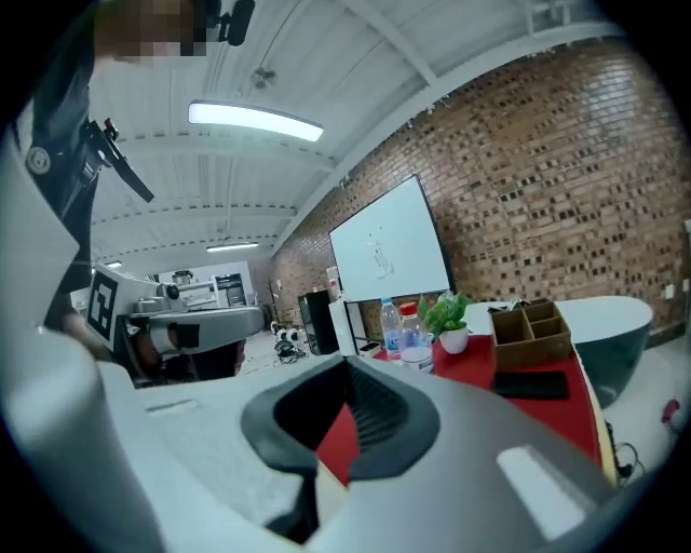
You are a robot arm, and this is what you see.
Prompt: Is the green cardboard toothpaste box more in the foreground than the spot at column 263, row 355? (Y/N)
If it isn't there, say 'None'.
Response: None

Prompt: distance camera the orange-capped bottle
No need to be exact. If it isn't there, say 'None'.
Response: 0.3 meters.

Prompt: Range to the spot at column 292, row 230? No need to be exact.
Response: 3.6 meters.

